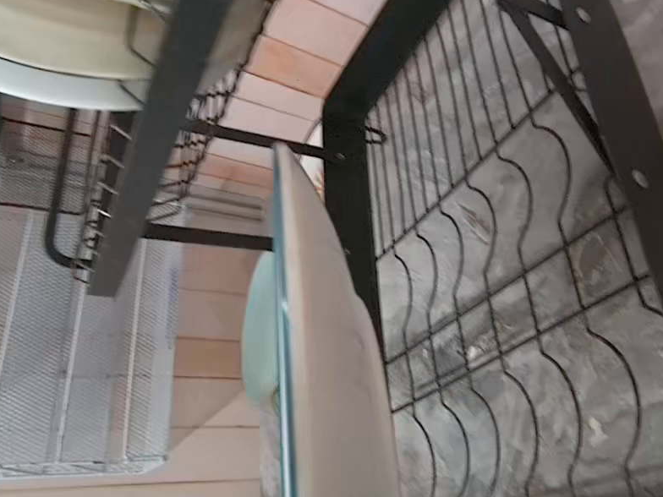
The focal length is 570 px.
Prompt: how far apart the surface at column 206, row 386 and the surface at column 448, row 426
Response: Close to 535 millimeters.

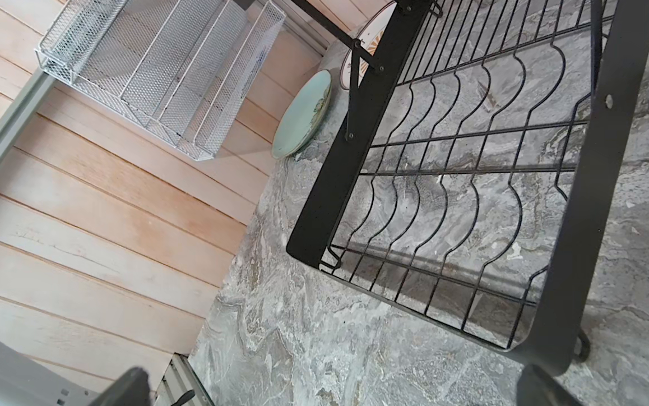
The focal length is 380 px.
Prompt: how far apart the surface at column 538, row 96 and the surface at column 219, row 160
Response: Close to 648 millimeters.

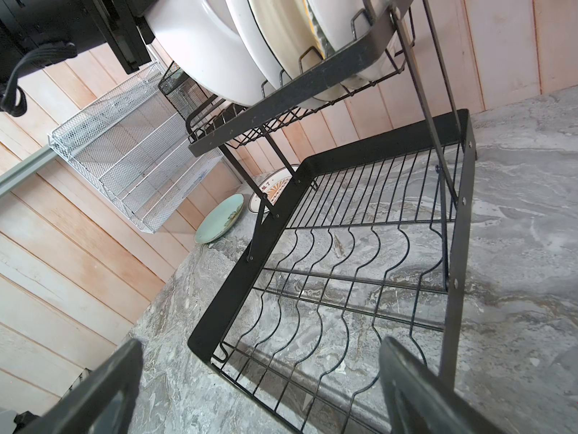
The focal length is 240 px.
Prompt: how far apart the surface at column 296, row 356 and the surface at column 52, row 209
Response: Close to 677 millimeters.

